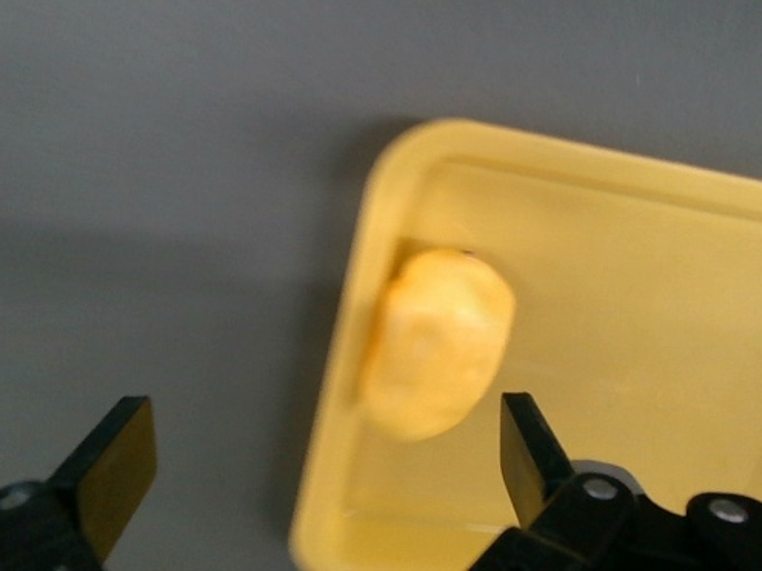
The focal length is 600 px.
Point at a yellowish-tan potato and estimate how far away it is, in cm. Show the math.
Pixel: (436, 345)
Edge pixels: (400, 439), (468, 253)
Size in the image = sqrt((468 - 400)^2 + (439 - 253)^2) = 198 px
True size: about 9.4 cm
Depth = focal length * true size / size in the image = 600 * 9.4 / 198 = 28.5 cm
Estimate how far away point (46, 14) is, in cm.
24.4
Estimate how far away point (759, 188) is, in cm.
26.2
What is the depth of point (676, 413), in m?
0.319
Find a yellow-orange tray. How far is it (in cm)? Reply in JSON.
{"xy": [638, 277], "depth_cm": 29.3}
